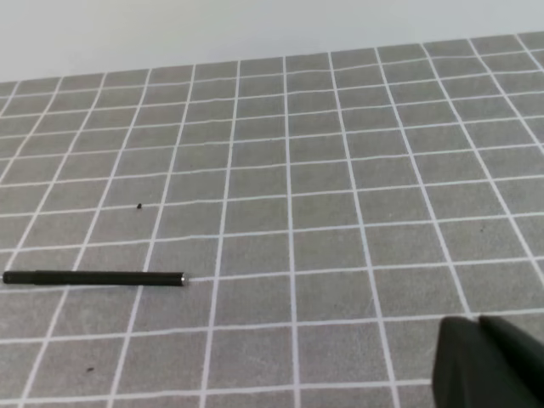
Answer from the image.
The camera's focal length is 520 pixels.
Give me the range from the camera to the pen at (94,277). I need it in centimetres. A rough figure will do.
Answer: About 35 cm
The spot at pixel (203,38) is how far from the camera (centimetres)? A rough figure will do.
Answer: About 56 cm
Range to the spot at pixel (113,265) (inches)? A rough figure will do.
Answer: About 14 in
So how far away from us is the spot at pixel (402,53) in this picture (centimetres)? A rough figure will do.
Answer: About 57 cm
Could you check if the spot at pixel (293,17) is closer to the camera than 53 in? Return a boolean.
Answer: True
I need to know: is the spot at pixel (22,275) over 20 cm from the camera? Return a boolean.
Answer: True
